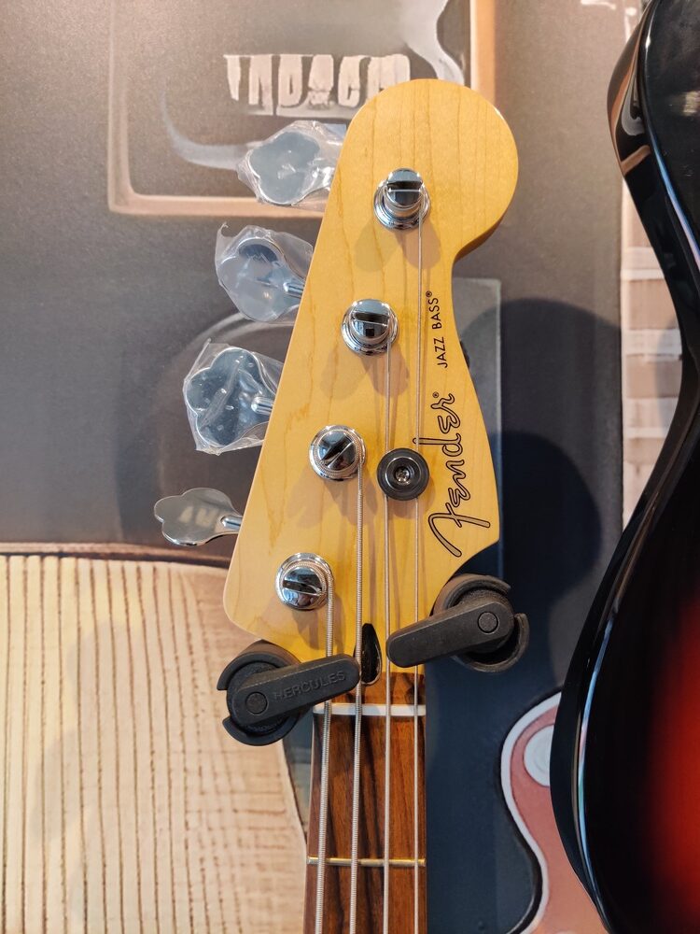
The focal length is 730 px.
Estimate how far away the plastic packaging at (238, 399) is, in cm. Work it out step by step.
Edge pixels: (219, 343), (219, 455)
True size ≈ 4.2 cm
Apparent size = 455 - 343 = 112 px
Depth = focal length × true size / apparent size = 730 × 4.2 / 112 = 27.4 cm
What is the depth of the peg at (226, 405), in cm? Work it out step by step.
Edge pixels: (219, 343), (219, 455)
True size ≈ 4.2 cm
Apparent size = 455 - 343 = 112 px
Depth = focal length × true size / apparent size = 730 × 4.2 / 112 = 27.4 cm
